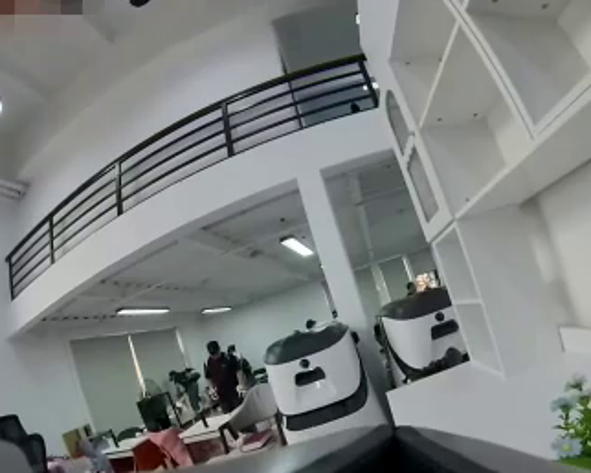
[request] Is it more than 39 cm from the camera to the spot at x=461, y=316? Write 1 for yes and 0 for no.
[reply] 1
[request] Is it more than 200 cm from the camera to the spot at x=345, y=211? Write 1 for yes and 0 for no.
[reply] 1
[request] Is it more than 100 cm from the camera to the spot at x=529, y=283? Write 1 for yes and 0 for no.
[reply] 0
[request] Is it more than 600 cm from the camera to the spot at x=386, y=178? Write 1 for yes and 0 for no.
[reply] 0
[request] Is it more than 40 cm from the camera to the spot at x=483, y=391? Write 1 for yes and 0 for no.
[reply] 1
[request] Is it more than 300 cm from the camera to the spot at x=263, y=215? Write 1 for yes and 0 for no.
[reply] 1
